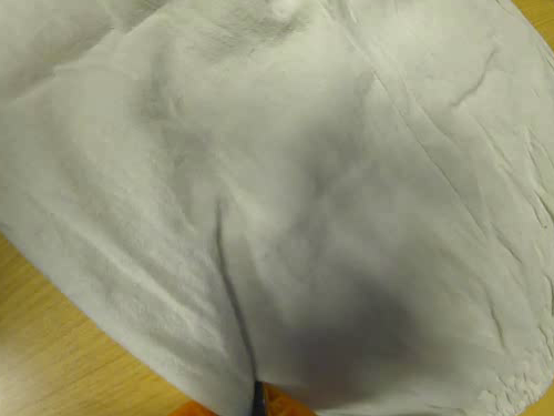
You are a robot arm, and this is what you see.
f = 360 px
What distance is the point at 519,277 from the camera at? Answer: 15.1 cm
What distance is the point at 361,336 from the camera at? Answer: 13.1 cm
What distance is the point at 112,241 from the camera at? Answer: 11.6 cm
What distance is the point at 380,269 from the camera at? Answer: 13.6 cm
What distance is the point at 135,139 from the camera at? Answer: 12.4 cm
